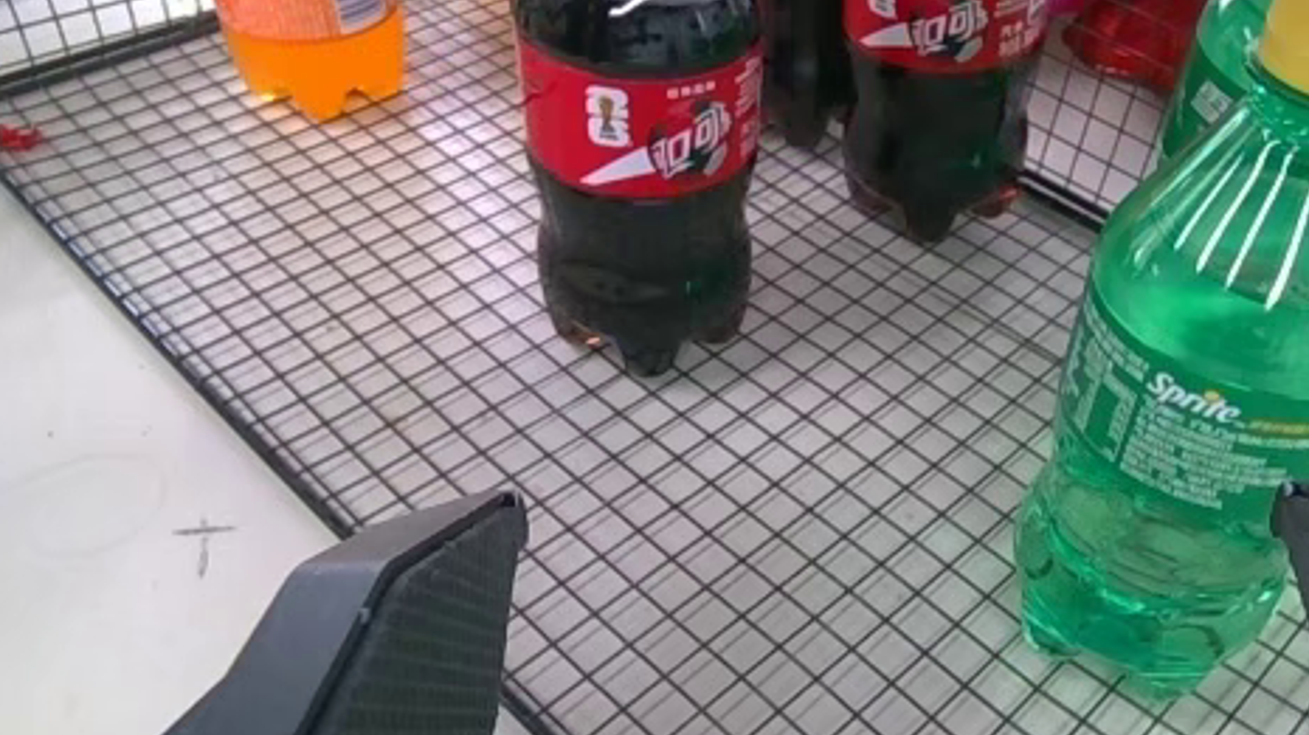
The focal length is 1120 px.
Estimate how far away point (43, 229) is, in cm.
36.1
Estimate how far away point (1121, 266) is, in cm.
20.7
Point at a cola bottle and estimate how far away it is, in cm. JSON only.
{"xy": [634, 12], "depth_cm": 25.9}
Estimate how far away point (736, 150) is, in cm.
29.4
